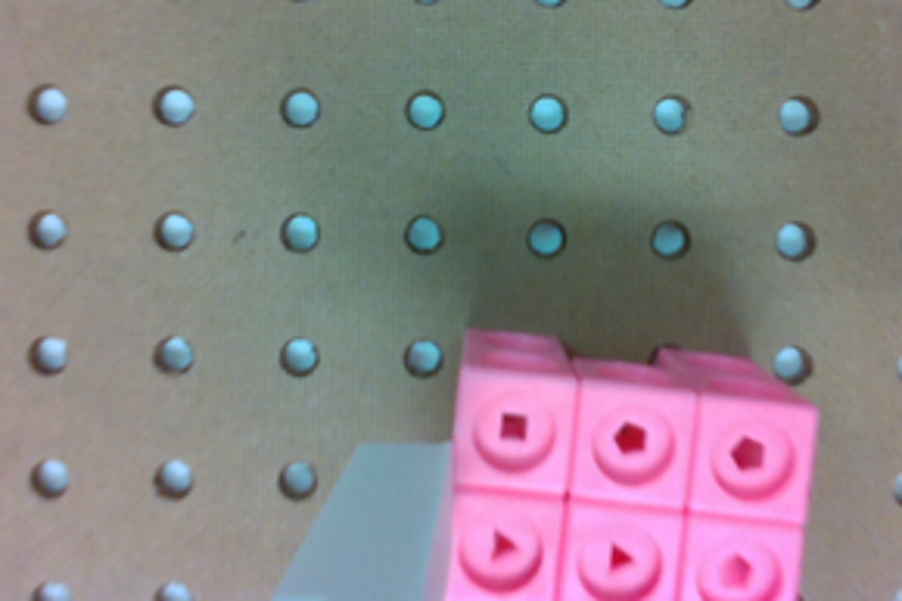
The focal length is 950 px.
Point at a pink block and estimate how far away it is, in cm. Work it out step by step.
Position in the image: (632, 437)
Edge pixels: (622, 499), (637, 366)
Span in pixels = √((637 − 622)² + (499 − 366)²) = 134 px
Actual span ≈ 2.2 cm
Depth = focal length × actual span ÷ span in pixels = 950 × 2.2 ÷ 134 = 15.6 cm
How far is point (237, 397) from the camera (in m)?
0.190
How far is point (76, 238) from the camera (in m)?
0.188
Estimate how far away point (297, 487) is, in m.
0.193
